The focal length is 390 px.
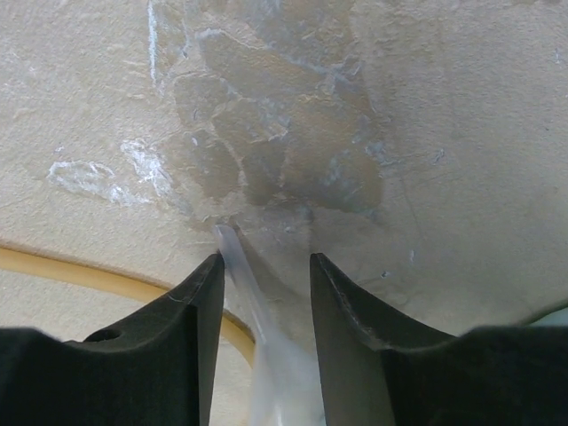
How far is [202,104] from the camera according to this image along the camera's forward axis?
12.0cm

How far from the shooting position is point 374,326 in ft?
0.254

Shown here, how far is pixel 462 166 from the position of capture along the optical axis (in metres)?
0.141

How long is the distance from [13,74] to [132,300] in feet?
0.301

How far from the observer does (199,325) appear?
0.090 meters

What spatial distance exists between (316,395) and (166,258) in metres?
0.113

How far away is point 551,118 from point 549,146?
1.1cm

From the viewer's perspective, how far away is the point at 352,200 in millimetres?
143

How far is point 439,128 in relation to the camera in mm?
132

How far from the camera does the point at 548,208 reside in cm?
15.5

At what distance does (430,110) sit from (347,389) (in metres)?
0.094

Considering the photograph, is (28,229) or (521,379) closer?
(521,379)

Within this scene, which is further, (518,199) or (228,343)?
(228,343)

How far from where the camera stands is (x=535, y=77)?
5.00 inches

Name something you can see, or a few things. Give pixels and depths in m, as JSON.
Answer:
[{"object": "tan rubber tube", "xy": [20, 256], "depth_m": 0.140}]

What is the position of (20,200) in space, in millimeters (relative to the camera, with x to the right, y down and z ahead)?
(-91, -4, 129)

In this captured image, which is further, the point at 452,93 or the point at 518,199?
the point at 518,199

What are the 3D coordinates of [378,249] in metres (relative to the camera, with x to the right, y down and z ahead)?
(0.038, 0.015, 0.157)
